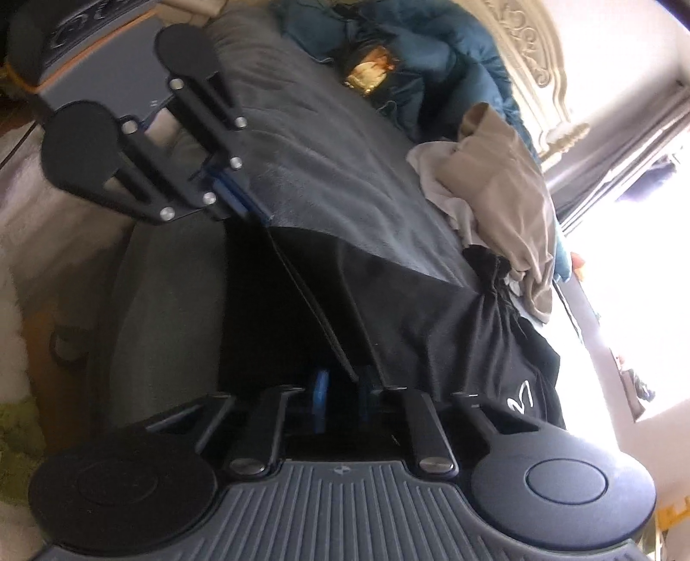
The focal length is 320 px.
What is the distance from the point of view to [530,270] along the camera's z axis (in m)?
0.592

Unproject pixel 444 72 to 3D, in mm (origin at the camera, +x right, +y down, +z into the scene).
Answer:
(276, -610, 687)

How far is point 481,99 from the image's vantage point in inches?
27.70

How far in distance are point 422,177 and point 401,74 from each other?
0.354 meters

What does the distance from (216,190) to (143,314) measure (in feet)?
0.266

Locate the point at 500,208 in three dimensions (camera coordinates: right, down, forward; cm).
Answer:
(29.5, -16.6, 53.6)

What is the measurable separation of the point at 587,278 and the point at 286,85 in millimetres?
2545

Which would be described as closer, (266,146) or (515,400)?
(266,146)

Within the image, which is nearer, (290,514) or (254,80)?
(290,514)

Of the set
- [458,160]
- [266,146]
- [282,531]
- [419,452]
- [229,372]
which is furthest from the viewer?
[458,160]

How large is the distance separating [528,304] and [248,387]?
2.116 feet

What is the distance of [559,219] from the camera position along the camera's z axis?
1.794 meters

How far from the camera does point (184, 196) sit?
0.484 ft

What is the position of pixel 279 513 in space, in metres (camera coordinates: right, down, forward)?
(-0.010, 0.034, 0.042)

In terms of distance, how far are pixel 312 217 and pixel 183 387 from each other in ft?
0.533

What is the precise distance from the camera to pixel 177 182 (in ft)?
0.467

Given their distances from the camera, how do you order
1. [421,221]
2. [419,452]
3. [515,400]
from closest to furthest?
[419,452], [515,400], [421,221]

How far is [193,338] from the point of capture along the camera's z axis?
0.159m

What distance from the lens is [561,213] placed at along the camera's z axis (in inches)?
70.45

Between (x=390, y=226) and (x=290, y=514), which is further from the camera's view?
(x=390, y=226)

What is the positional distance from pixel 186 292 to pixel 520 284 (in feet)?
2.082

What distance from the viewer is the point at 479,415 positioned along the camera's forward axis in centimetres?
7.6

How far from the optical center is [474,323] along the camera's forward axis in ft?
1.016
